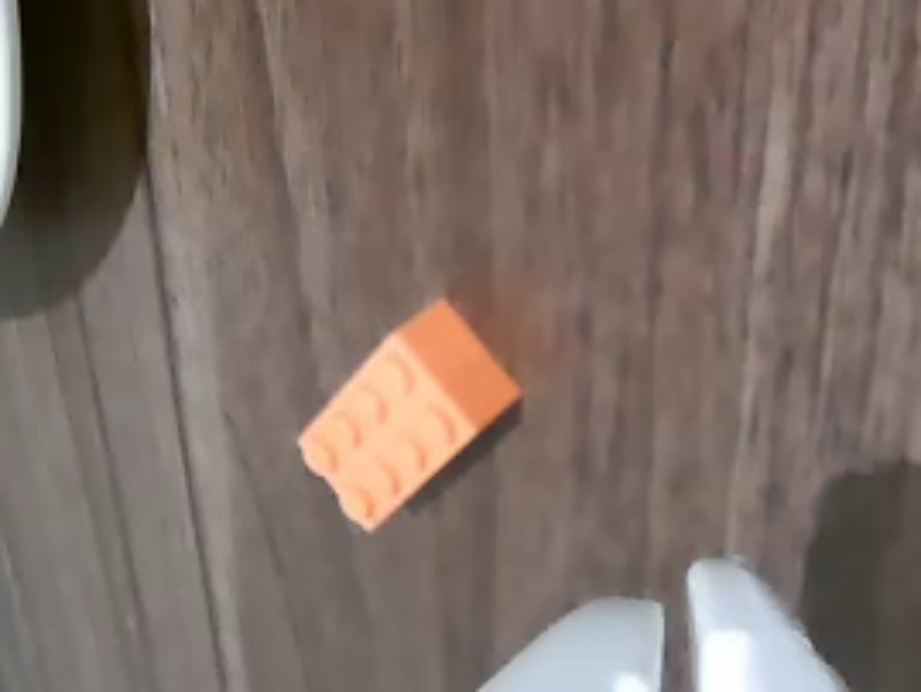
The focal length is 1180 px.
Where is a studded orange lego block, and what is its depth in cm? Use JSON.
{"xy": [412, 416], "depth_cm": 14.5}
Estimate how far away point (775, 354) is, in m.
0.121
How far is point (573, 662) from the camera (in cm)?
8.6
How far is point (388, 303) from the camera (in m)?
0.153
